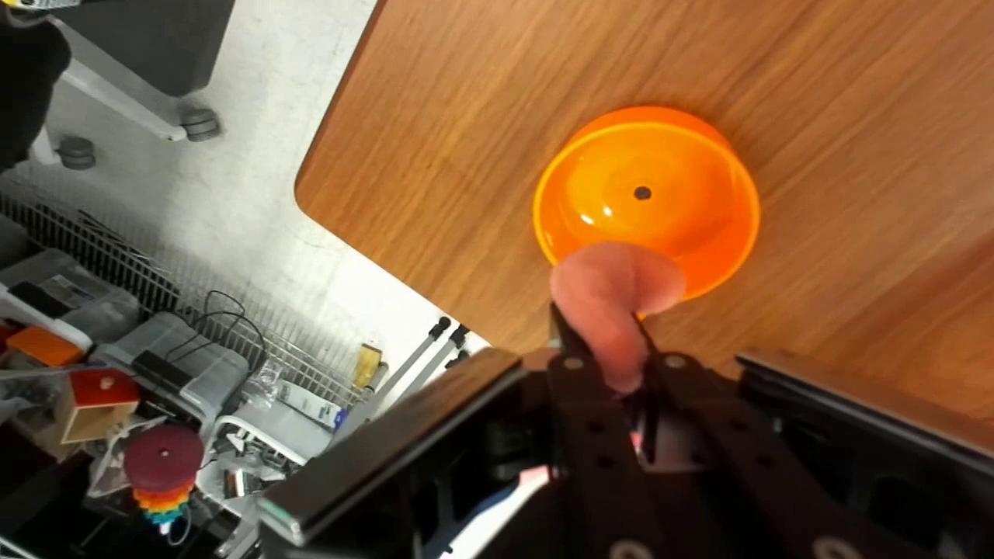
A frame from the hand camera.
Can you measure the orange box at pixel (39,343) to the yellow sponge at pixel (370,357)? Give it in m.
0.636
